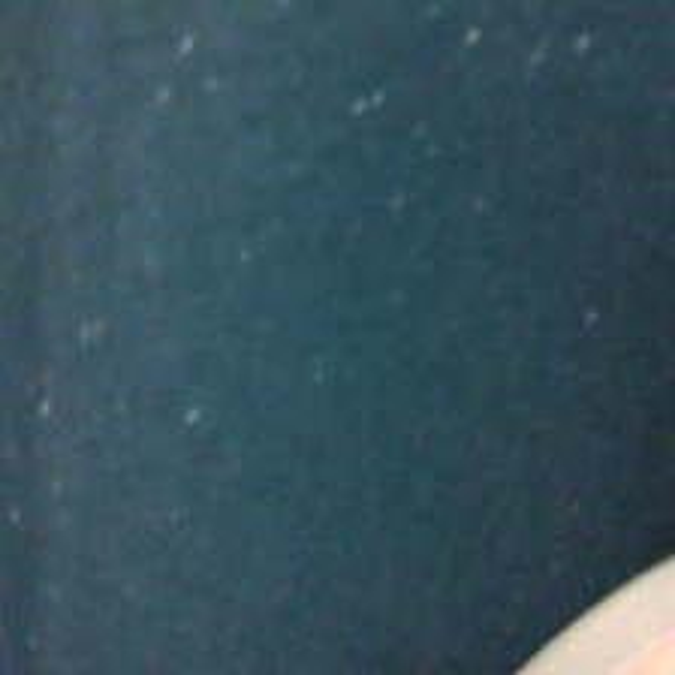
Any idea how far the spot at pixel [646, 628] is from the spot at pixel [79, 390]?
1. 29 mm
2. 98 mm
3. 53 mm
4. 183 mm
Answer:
3
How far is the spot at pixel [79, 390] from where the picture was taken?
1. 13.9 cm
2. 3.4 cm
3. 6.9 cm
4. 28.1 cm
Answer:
3
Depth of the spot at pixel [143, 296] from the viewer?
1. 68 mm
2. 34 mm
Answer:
1
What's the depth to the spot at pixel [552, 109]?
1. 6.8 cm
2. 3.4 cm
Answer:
1
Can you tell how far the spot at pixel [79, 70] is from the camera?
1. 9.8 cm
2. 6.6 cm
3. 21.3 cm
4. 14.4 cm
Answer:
2
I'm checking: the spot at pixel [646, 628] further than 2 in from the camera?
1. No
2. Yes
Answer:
2
